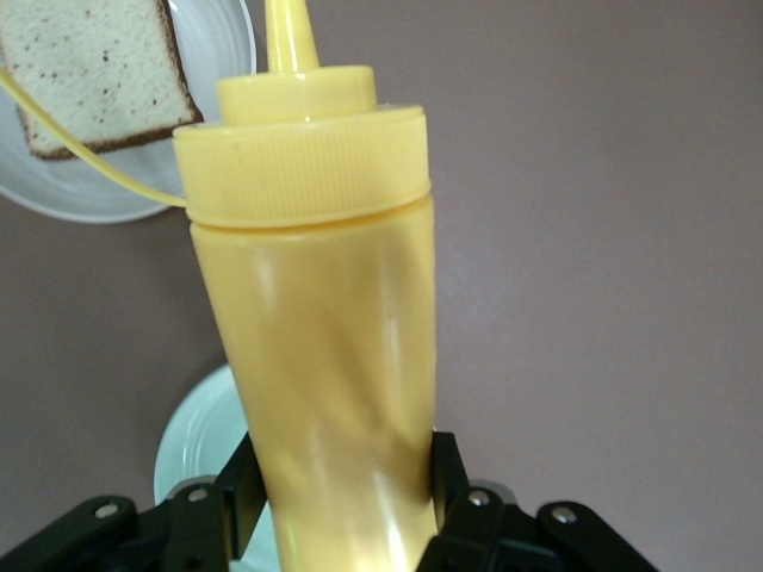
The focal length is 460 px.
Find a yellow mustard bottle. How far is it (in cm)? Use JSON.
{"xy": [308, 181], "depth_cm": 7.5}
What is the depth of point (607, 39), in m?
0.323
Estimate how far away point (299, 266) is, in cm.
8.0
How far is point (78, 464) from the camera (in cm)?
32.9
